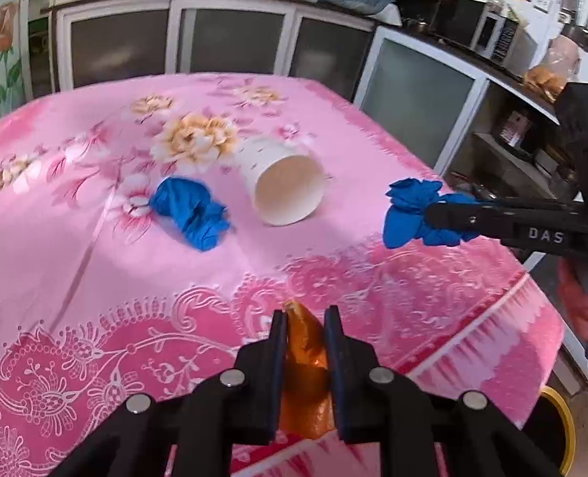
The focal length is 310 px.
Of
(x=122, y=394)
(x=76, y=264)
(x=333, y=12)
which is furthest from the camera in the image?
(x=333, y=12)

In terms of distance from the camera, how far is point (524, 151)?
102.3 centimetres

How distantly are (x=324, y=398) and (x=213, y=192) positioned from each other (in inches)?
9.73

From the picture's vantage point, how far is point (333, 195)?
344mm

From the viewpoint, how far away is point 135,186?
28.5 centimetres

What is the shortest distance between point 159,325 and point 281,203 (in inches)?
5.89

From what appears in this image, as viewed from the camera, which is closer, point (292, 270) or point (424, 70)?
point (292, 270)

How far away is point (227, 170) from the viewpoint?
1.100 feet

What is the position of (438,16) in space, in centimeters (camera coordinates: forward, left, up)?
(108.7, -70.1, 110.5)

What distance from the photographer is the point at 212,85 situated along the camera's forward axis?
51.9 cm

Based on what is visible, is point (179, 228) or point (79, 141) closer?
point (179, 228)

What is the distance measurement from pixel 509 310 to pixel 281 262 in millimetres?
252

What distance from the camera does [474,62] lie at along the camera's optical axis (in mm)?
864

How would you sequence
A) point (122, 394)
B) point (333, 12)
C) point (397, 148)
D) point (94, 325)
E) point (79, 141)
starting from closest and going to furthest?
point (122, 394) → point (94, 325) → point (79, 141) → point (397, 148) → point (333, 12)

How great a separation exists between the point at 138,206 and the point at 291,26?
115.6 cm

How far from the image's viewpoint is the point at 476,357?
21.4 cm

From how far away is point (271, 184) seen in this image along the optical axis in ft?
0.845

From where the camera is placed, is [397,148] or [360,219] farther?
[397,148]

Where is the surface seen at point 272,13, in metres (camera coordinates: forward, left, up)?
(0.964, 0.091, 0.886)

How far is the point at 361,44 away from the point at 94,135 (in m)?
1.392

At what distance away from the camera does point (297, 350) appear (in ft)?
0.355

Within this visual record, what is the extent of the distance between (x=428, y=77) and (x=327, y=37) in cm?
49.3

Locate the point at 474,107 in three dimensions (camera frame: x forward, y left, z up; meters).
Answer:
(0.935, -0.678, 0.503)
